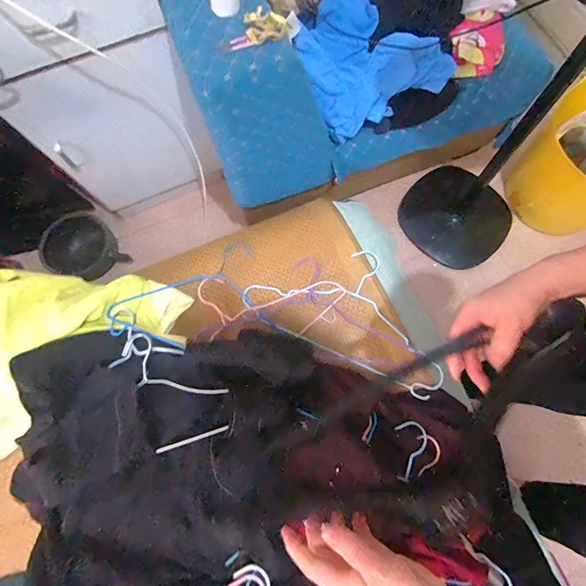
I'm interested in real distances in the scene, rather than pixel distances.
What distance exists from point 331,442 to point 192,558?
28.7 cm

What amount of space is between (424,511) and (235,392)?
1.309 ft

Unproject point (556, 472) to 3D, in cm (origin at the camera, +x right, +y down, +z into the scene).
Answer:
(82.9, 56.2, 113.0)

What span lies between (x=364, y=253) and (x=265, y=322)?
0.263 m

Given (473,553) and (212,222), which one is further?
(212,222)

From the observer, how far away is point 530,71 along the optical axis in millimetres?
1030

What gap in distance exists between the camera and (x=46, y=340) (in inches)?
26.92

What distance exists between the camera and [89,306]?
708 millimetres

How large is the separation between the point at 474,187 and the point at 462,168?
9.1cm

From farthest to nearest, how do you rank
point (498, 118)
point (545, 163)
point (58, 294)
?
point (545, 163), point (498, 118), point (58, 294)

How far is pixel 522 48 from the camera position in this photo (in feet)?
3.203

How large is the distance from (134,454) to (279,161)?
69.6 centimetres

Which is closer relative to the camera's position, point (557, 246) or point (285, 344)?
point (285, 344)

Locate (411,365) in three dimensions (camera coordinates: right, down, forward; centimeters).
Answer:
(24.1, 14.5, 72.2)

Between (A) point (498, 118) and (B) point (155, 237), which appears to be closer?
(A) point (498, 118)

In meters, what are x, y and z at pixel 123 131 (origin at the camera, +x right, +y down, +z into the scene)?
(-0.472, -0.454, 0.988)

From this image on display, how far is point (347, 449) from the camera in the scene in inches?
26.82

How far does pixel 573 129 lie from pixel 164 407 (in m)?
1.290

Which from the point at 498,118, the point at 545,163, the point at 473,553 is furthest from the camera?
the point at 545,163

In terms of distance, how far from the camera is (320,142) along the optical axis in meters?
0.898

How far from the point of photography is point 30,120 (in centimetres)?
83.0

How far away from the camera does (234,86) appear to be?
65.5cm

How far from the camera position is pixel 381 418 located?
707 millimetres
